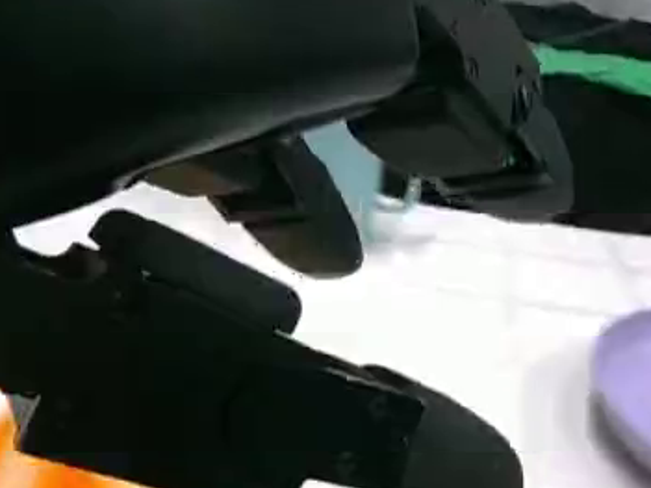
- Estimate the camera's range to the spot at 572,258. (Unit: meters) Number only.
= 0.533
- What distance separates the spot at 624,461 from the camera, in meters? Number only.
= 0.305
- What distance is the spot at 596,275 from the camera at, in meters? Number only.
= 0.509
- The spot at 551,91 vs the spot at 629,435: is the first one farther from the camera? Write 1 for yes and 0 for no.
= 1
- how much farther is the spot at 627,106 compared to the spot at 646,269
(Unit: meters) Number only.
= 0.272
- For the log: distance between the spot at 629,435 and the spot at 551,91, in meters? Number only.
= 0.595
